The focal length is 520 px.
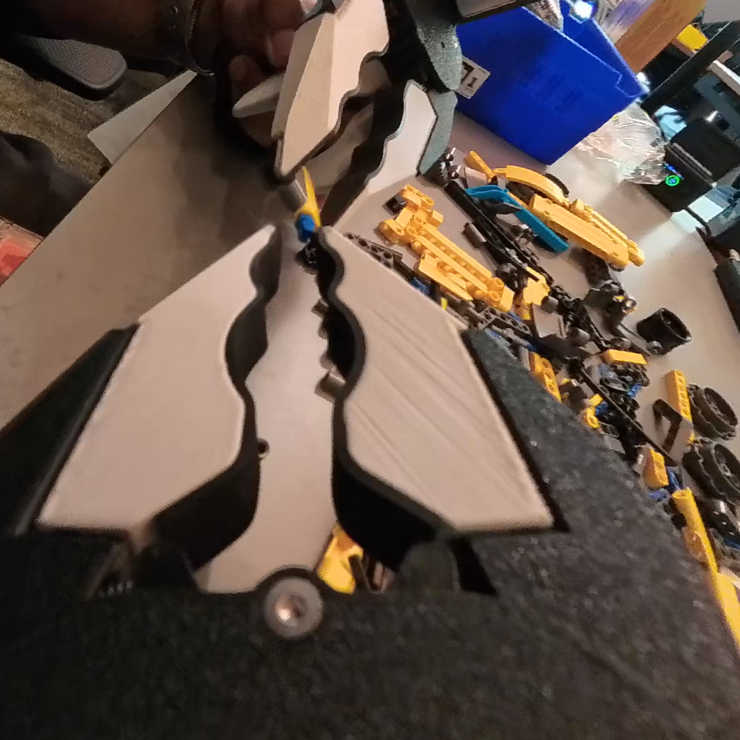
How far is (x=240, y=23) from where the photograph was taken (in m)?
0.234

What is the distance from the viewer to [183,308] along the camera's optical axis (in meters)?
0.096

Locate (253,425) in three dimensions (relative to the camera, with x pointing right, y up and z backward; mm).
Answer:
(-18, -8, -79)

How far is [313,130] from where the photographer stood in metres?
0.151

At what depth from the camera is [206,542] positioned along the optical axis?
0.237 ft

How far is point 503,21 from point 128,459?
48.0 cm

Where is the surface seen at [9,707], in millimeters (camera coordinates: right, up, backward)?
(-32, -29, -47)

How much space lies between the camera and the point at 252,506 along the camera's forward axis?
78mm

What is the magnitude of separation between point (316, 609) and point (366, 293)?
0.207 ft

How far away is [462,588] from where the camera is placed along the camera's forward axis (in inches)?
2.73

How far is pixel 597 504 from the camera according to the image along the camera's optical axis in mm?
75

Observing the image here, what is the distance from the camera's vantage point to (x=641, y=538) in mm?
72

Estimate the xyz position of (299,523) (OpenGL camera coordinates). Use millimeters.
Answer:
(-26, -51, -187)

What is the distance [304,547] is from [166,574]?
12.8 centimetres

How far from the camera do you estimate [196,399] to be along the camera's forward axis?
3.17 inches
